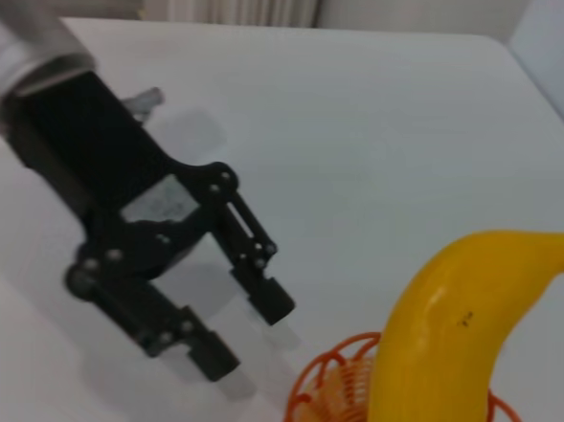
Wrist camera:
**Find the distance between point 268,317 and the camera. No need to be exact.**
28 cm

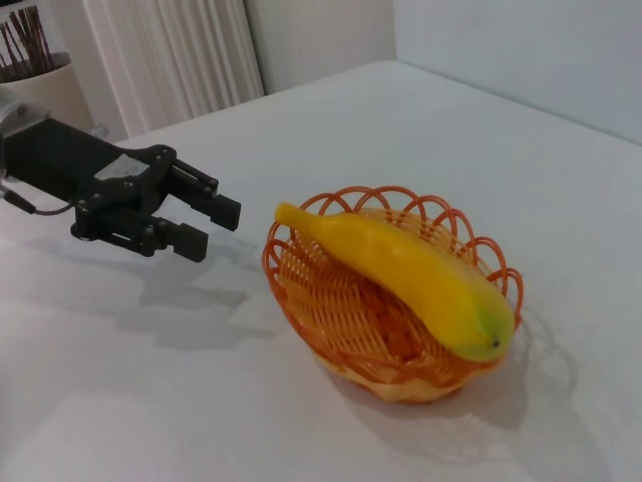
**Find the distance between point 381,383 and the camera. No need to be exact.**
27 cm

